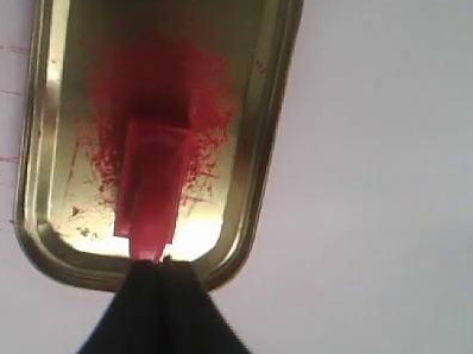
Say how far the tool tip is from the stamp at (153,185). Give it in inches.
The fingertips are 2.9in from the stamp at (153,185).
